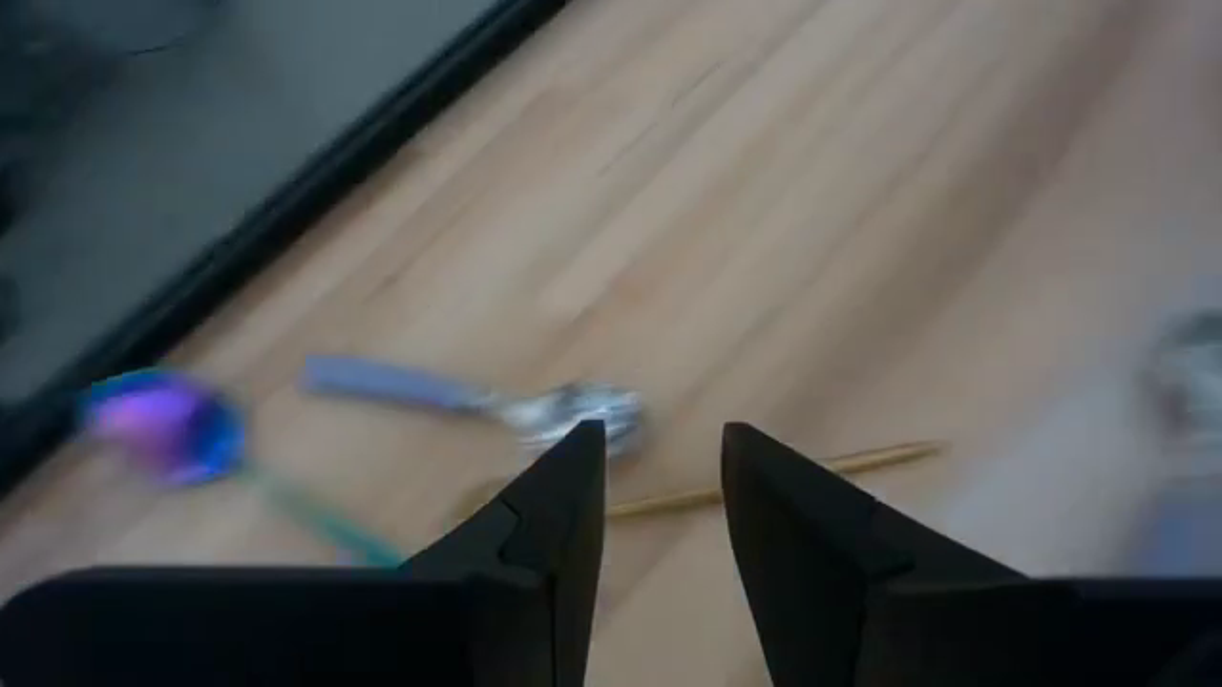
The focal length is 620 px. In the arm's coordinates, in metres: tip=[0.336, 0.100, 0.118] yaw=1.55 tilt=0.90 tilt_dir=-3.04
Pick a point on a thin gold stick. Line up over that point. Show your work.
Thin gold stick: pixel (879, 458)
Where the gripper would land: (700, 585)
Offset right in the picture ≈ 0.066 m
Offset up in the picture ≈ 0.040 m
Picture right, in the arm's axes = (cos(yaw), sin(yaw)) = (cos(1.55), sin(1.55)) = (0.021, 1.000)
Picture up, in the arm's axes = (-sin(yaw), cos(yaw)) = (-1.000, 0.021)
Move = offset right × picture right + offset up × picture up = 0.066 × (0.021, 1.000) + 0.040 × (-1.000, 0.021) = (-0.039, 0.067) m
Target = tip + move = (0.336, 0.100) + (-0.039, 0.067) = (0.297, 0.167) m
Distance to move = √((-0.039)² + 0.067²) = 0.078 m
Lined up before moving (within 0.02 m)? 0.078 ≥ 0.02, so no
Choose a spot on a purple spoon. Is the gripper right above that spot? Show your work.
Purple spoon: pixel (163, 420)
Where the gripper would land: (700, 585)
Offset right in the picture ≈ -0.218 m
Offset up in the picture ≈ 0.068 m
Picture right, in the arm's axes = (cos(yaw), sin(yaw)) = (cos(1.55), sin(1.55)) = (0.021, 1.000)
Picture up, in the arm's axes = (-sin(yaw), cos(yaw)) = (-1.000, 0.021)
Move = offset right × picture right + offset up × picture up = -0.218 × (0.021, 1.000) + 0.068 × (-1.000, 0.021) = (-0.073, -0.217) m
Target = tip + move = (0.336, 0.100) + (-0.073, -0.217) = (0.263, -0.117) m
Distance to move = √((-0.073)² + (-0.217)²) = 0.229 m
Lined up (within 0.02 m)? 0.229 ≥ 0.02, so no
